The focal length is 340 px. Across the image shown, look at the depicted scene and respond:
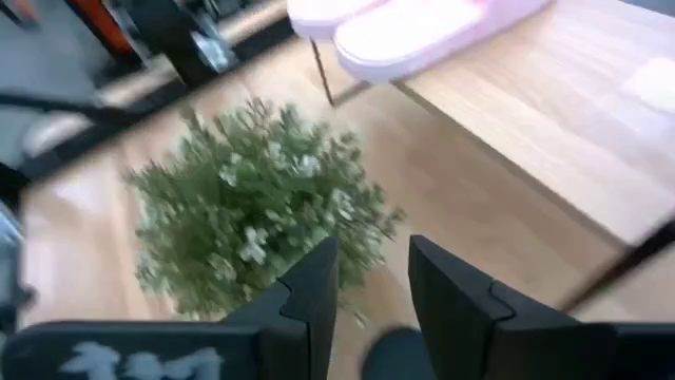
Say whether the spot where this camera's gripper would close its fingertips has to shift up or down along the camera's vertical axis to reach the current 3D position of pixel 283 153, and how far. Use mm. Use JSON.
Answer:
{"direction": "up", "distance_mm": 42}

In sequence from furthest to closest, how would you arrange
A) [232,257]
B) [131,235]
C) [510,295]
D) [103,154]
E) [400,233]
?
1. [103,154]
2. [131,235]
3. [400,233]
4. [232,257]
5. [510,295]

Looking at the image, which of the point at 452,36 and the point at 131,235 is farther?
the point at 131,235

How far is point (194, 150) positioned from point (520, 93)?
24.7 centimetres

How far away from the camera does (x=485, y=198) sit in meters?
0.384

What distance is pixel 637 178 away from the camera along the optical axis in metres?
0.208

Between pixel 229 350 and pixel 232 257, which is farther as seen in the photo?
pixel 232 257

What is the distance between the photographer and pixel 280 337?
0.141 ft

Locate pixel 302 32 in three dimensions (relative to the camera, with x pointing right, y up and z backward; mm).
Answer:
(-39, 169, -361)

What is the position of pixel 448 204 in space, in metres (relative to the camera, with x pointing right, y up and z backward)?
(0.125, -0.014, -0.390)

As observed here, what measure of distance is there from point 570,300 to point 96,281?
0.545 m

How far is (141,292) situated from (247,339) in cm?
46.1

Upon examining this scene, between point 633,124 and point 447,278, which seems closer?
point 447,278

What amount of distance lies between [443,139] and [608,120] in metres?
0.214

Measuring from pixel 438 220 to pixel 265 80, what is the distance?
405 millimetres

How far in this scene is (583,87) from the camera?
257mm

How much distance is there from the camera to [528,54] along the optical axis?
29.0 centimetres

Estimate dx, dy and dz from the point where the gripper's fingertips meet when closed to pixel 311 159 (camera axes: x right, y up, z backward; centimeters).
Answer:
(-2.7, 3.8, -10.2)

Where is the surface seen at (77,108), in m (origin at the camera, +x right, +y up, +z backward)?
(-0.430, 0.138, -0.557)

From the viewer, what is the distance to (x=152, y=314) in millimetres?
398

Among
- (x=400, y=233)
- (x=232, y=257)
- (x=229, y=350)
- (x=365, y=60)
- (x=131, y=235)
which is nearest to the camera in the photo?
(x=229, y=350)

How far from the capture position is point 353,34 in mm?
310

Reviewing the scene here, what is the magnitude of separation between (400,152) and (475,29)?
7.10 inches

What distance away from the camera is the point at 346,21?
0.332 meters

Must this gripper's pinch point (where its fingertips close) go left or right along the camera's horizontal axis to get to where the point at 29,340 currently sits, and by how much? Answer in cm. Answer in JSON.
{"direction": "left", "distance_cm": 4.3}

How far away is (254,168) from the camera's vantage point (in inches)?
8.02

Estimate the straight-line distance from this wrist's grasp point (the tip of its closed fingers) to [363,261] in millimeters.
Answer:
132
